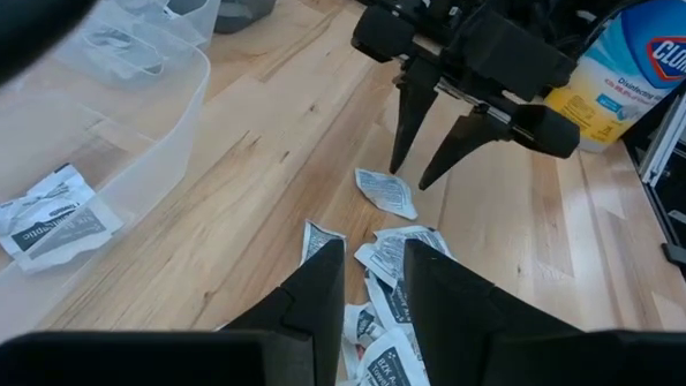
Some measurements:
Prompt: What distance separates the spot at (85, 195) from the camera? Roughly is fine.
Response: Approximately 21 cm.

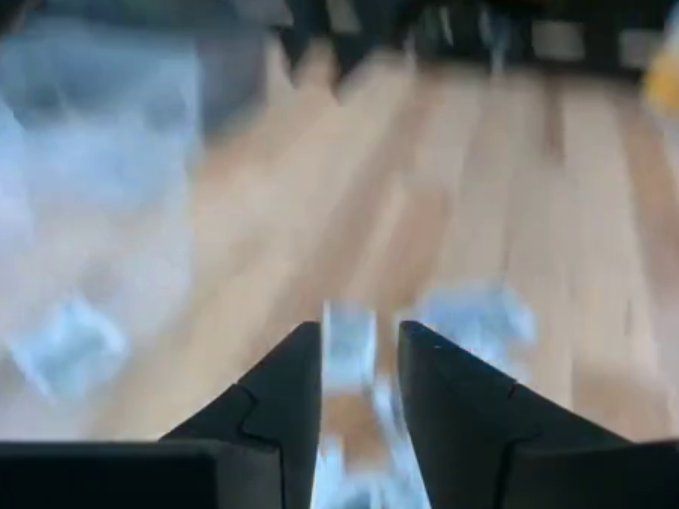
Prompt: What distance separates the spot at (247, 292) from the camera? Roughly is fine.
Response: Approximately 30 cm.

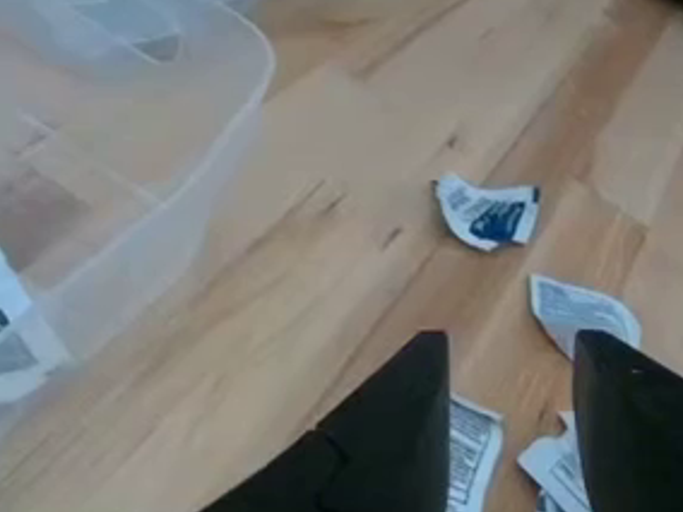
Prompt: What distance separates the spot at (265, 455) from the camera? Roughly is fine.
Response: Approximately 23 cm.

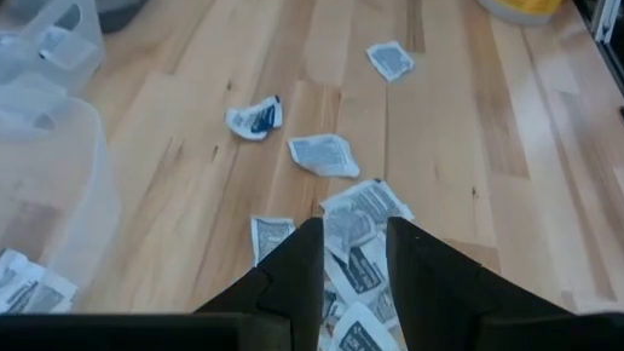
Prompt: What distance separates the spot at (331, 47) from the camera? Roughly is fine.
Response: Approximately 41 cm.

